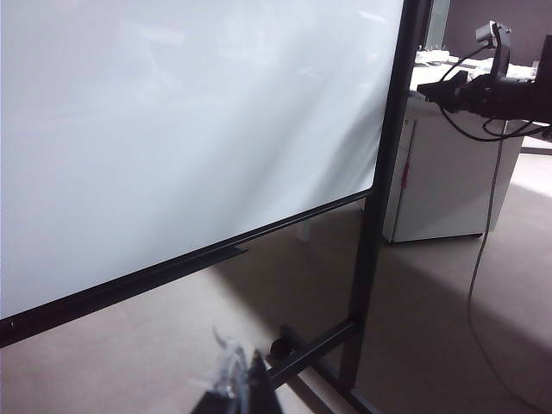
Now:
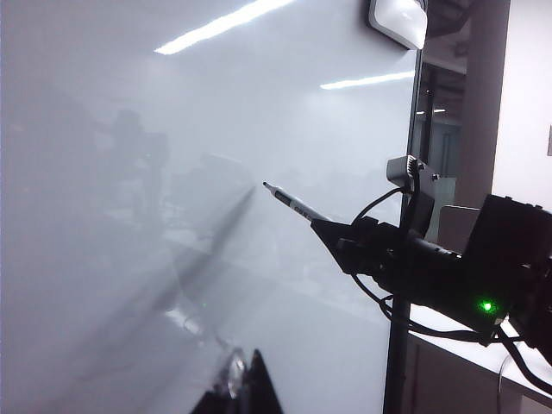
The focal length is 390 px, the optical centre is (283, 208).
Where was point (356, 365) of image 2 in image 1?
[358, 53]
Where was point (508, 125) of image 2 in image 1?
out of view
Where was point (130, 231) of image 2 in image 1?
out of view
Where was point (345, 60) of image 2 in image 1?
out of view
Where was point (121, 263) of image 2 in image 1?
out of view
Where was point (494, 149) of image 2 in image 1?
out of view
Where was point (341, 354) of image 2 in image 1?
[342, 32]
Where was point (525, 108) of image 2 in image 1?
out of view
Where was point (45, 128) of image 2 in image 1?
out of view
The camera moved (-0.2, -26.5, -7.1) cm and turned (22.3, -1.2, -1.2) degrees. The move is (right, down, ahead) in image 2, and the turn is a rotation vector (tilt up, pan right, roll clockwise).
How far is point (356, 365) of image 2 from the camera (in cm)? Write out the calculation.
Match in image 1: (358, 53)
Lens distortion: small
Corrected for the turn = (358, 53) rotated by (-22.3, 1.2, 1.2) degrees = (363, 214)
Disparity in y = 214 - 365 = -151 px
Pixels from centre = 214 - 208 = 6 px
Depth = (focal length × move down - pixels from centre × move ahead) / disparity = (390 × (-26.5) - 6 × (-7.1)) / (-151) = (-10335 - (-42.6)) / (-151) = -10292.4 / (-151) = 68.2 cm
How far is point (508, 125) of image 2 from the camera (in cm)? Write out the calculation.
Match in image 1: out of view, so can't triangulate
Depth ≈ 287.0 cm
